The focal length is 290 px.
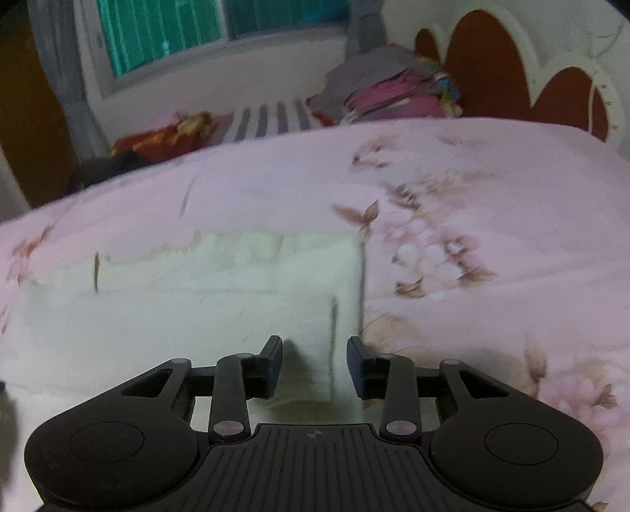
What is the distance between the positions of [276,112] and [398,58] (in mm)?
707

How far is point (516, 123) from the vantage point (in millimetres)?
434

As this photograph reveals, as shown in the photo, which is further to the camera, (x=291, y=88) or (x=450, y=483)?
(x=291, y=88)

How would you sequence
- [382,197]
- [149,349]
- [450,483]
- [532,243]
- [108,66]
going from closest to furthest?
1. [450,483]
2. [149,349]
3. [532,243]
4. [382,197]
5. [108,66]

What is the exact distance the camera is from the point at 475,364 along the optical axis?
0.166 m

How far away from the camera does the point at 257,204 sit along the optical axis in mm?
306

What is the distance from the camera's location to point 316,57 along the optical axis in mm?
1444

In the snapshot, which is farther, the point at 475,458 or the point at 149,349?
the point at 149,349

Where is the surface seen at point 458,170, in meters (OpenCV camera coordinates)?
(0.181, -0.126, 0.319)

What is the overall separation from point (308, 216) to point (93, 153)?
197.5 cm

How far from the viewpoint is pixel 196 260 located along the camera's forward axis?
0.824ft

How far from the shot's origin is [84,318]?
21.8 cm

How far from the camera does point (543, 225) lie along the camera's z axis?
23.9cm

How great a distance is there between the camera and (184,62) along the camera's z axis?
1.332m

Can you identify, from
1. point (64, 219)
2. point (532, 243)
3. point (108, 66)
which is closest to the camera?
point (532, 243)

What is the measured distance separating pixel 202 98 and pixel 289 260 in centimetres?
179.5

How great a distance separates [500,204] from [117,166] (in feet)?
4.049

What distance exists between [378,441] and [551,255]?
0.891ft

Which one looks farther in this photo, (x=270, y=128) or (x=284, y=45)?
(x=284, y=45)

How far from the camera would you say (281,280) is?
225 mm

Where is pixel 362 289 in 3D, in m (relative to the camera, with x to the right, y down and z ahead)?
(0.037, 0.013, 0.218)

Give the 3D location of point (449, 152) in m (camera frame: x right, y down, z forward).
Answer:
(0.191, -0.167, 0.353)

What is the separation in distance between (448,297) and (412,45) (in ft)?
6.270
